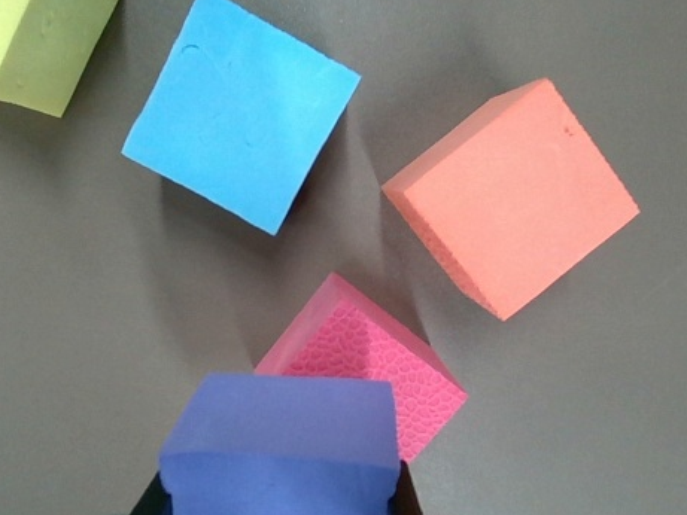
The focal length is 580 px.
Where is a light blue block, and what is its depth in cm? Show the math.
Position in the image: (245, 106)
Opposite edges: (195, 191), (282, 32)
Size in pixels = √((282 - 195)² + (191 - 32)²) = 181 px
True size ≈ 6.0 cm
Distance from the camera = focal length · true size / size in pixels = 580 · 6.0 / 181 = 19.2 cm
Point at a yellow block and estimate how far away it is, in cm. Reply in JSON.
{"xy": [6, 9], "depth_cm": 18.3}
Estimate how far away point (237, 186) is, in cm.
19.6
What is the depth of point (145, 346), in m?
0.266
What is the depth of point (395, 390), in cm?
20.9
